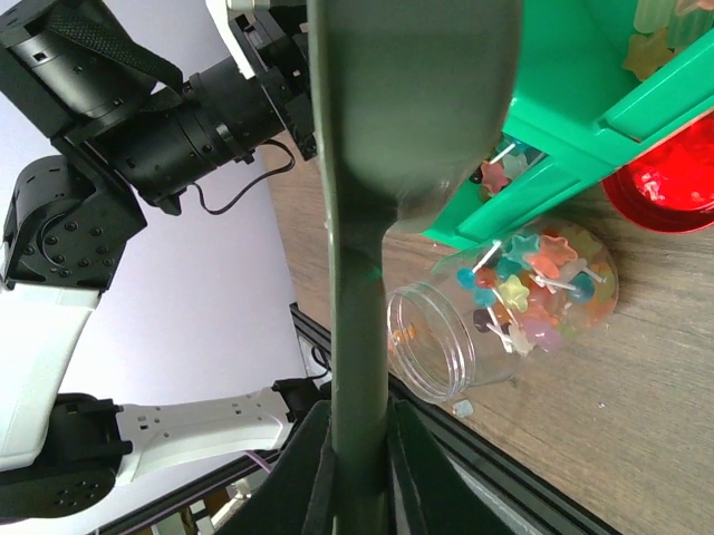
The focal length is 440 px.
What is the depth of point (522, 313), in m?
0.231
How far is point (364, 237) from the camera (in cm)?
8.1
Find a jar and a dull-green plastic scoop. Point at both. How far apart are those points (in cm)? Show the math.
Jar: pixel (497, 305), depth ~ 23.3 cm
Dull-green plastic scoop: pixel (413, 77), depth ~ 6.4 cm
Offset in the image plane ~ 8.3 cm
Depth offset = 23.3 - 6.4 = 16.9 cm
Total distance = sqrt(offset in the image plane**2 + depth offset**2) = sqrt(8.3**2 + 16.9**2) = 18.8 cm
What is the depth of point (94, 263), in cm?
28.3
